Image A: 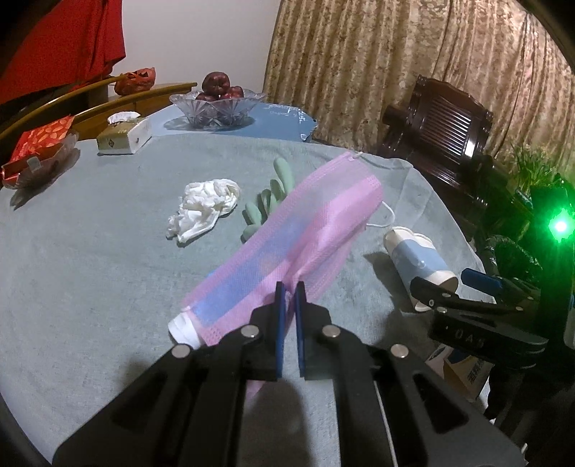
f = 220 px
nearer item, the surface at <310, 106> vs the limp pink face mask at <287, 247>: the limp pink face mask at <287, 247>
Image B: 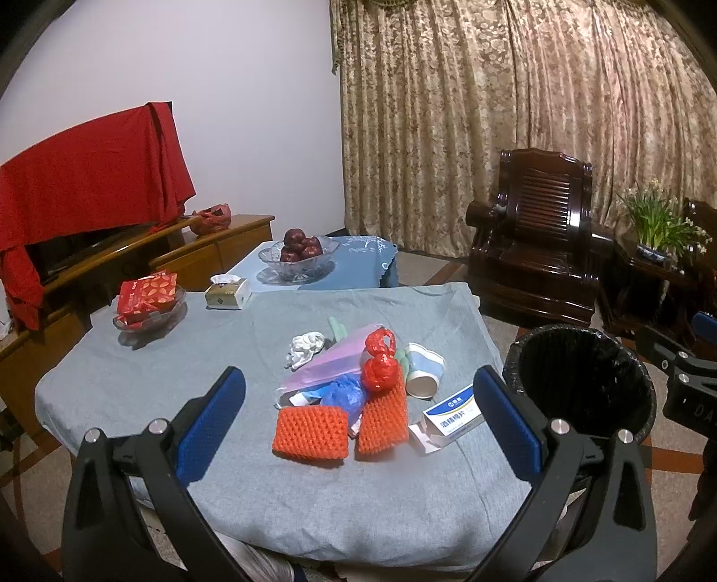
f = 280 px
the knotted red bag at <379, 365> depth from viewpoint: 0.37 m
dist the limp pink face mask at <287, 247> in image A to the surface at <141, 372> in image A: 0.14 m
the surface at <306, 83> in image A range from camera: 1.85 m
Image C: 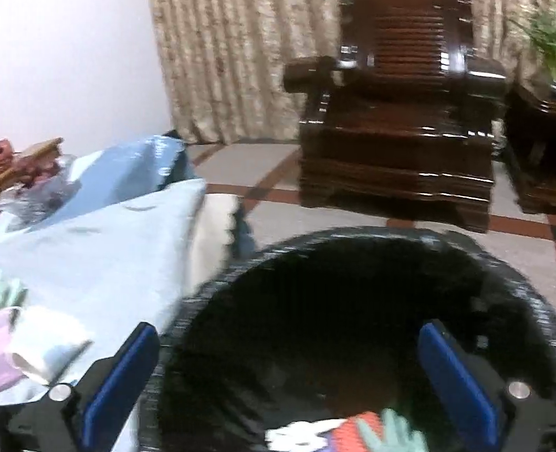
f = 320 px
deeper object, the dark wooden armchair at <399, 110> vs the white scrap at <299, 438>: the dark wooden armchair
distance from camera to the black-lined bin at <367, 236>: 0.32 m
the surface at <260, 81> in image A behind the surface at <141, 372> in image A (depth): 1.91 m
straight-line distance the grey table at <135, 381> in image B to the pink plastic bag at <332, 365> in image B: 0.48 m
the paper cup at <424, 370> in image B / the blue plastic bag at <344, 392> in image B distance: 0.13 m
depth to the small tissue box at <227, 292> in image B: 0.70 m
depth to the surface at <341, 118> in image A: 1.92 m
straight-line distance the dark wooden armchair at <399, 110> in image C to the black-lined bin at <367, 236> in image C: 1.25 m
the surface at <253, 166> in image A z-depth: 0.35 m
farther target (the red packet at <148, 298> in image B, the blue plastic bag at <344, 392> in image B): the red packet
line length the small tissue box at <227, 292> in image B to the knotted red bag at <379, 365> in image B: 0.53 m
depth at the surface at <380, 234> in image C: 0.32 m
